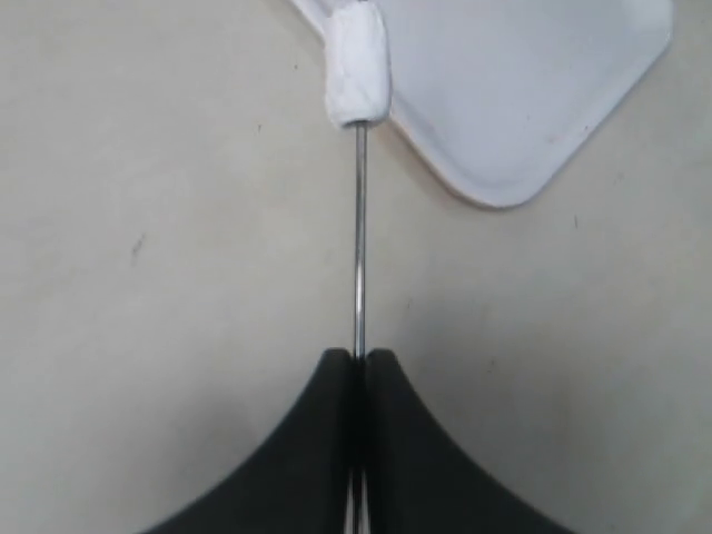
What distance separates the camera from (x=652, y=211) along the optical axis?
0.258 meters

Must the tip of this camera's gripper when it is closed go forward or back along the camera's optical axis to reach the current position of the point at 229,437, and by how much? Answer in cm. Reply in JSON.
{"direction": "forward", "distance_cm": 4.2}

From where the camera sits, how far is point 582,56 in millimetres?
268

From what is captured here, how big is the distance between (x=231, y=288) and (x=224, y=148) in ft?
0.159

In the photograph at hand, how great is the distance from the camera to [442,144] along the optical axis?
0.220 meters

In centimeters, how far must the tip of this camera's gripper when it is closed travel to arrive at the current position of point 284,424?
3.7

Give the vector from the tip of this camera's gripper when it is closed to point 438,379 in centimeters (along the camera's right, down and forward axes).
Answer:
(2.8, 1.6, 7.3)

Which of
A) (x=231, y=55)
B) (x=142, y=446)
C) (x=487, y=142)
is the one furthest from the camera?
(x=487, y=142)

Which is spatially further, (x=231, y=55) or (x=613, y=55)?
(x=613, y=55)

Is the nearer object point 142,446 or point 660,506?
point 142,446

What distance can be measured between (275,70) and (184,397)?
0.388ft

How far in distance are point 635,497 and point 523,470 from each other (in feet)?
0.170

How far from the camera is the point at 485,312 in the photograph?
0.208 m

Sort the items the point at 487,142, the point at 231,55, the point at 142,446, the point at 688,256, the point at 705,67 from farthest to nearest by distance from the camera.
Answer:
the point at 705,67 > the point at 688,256 > the point at 487,142 > the point at 231,55 > the point at 142,446

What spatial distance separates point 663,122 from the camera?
280mm

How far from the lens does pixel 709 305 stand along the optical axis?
255mm

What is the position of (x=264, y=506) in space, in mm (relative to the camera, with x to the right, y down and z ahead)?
(-10, 30, 62)

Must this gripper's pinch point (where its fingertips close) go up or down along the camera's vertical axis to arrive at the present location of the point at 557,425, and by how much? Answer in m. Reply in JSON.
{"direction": "down", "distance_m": 0.036}

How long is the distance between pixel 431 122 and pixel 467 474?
6.70 inches

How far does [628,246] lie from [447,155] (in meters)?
0.096

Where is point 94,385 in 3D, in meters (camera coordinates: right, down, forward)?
(-0.072, 0.040, 0.153)

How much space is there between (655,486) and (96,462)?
0.201 meters

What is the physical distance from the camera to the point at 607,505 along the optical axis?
204mm

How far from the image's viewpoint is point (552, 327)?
0.217 meters

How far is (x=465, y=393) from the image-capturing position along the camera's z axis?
19.5 cm

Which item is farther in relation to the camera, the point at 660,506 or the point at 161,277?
the point at 660,506

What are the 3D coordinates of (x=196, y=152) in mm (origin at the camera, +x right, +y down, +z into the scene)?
(-52, -30, 183)
